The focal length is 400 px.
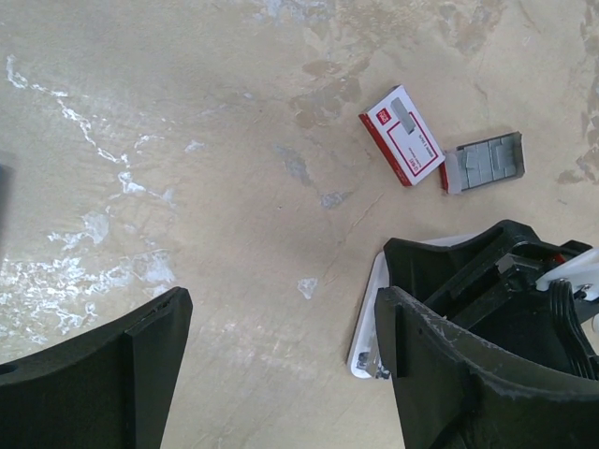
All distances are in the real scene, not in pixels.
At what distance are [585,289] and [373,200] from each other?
0.158 m

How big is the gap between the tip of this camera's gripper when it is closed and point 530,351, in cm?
12.9

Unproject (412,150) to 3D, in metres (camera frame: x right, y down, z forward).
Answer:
(0.086, -0.057, 0.306)

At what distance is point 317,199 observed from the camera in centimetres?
30.6

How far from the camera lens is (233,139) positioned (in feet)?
0.923

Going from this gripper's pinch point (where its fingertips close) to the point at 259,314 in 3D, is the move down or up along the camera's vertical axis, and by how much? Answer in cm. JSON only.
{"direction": "down", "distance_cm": 4.2}

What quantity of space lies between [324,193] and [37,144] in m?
0.190

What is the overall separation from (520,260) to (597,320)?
0.317 m

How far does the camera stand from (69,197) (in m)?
0.256

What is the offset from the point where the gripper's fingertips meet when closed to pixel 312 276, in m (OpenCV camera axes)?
(0.014, 0.014, 0.164)

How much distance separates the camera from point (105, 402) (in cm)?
8.5

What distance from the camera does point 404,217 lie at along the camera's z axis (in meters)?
0.330

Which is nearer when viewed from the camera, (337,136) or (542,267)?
(542,267)

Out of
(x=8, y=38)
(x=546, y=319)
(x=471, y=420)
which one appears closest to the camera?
(x=471, y=420)

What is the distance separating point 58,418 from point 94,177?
0.219 m

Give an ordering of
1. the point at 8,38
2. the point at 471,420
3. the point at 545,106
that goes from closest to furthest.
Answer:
1. the point at 471,420
2. the point at 8,38
3. the point at 545,106

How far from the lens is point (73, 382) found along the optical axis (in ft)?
0.240

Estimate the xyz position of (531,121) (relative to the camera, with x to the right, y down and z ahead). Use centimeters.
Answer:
(21.0, -9.4, 35.7)

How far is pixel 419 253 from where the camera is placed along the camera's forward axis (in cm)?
26.3

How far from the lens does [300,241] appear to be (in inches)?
12.06

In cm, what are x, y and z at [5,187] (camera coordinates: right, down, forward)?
(-17.8, -2.2, 24.5)

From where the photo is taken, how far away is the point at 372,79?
0.306 m

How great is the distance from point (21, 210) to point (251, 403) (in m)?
0.209

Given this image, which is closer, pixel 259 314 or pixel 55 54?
pixel 55 54

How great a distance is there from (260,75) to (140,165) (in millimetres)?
102

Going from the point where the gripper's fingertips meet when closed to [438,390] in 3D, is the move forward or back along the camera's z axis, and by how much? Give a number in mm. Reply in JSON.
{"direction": "back", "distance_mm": 59}
